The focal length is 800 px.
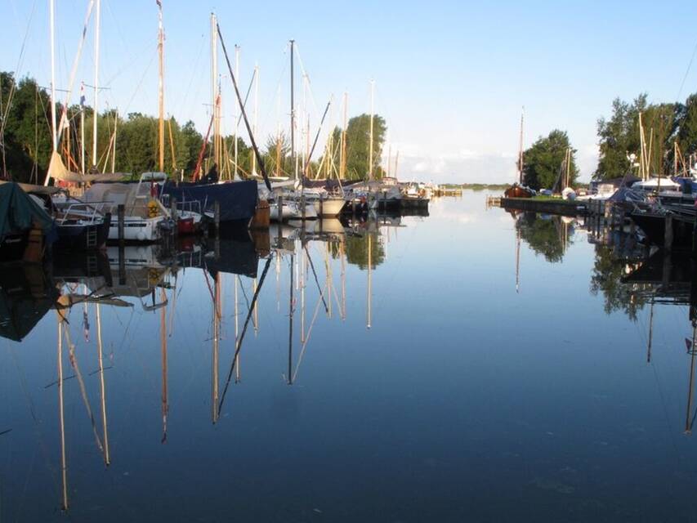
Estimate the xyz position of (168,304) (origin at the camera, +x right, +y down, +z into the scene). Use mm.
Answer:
(-3593, 857, 16087)

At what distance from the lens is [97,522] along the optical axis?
593 cm

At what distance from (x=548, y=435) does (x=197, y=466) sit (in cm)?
351

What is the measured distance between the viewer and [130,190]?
1200 inches

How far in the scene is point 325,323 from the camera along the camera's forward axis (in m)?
14.4

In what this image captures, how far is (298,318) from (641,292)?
905 cm

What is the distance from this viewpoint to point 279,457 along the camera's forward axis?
7.37 metres

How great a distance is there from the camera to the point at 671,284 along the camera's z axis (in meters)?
20.7

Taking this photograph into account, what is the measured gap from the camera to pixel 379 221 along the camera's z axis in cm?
5318

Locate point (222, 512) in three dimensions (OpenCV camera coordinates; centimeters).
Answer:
(-96, 191, 613)

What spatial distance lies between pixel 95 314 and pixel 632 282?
13.8 metres

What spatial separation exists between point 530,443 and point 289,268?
15.9 meters

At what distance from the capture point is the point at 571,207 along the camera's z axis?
70139mm

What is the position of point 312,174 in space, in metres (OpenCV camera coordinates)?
(-3.49, -8.43, 77.95)

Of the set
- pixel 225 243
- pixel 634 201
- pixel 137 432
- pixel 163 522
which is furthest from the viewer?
pixel 634 201

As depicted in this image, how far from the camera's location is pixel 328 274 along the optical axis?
2186 cm

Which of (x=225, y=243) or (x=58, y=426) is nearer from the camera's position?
(x=58, y=426)

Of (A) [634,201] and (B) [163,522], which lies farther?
(A) [634,201]

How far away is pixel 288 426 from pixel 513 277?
47.8ft

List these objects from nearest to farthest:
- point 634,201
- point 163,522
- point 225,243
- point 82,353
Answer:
point 163,522 → point 82,353 → point 225,243 → point 634,201

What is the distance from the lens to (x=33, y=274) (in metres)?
20.2

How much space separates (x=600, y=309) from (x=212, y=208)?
24.6 m

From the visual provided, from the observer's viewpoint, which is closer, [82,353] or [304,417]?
[304,417]
